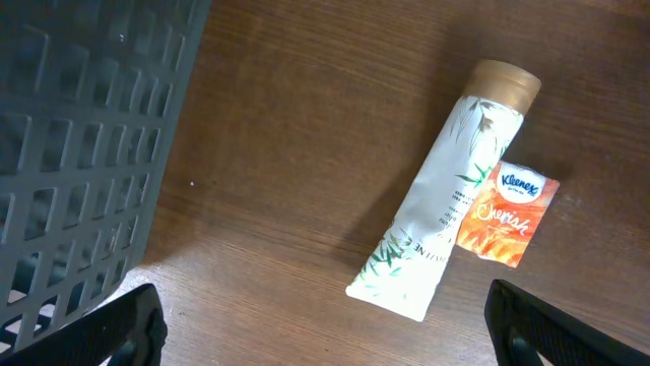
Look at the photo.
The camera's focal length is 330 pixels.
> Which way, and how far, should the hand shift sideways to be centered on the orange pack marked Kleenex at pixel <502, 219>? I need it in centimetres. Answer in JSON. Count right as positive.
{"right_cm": 13.8}
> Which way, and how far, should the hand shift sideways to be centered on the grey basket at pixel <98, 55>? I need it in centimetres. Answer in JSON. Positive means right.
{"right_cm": -12.0}
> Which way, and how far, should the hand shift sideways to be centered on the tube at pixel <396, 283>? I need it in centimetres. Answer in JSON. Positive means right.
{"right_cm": 5.7}
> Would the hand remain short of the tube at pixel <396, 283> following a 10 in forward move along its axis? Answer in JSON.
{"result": false}
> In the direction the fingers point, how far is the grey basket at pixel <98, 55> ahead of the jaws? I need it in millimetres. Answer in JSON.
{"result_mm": 115}
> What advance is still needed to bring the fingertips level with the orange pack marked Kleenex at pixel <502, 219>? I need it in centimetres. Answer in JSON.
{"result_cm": 14.7}
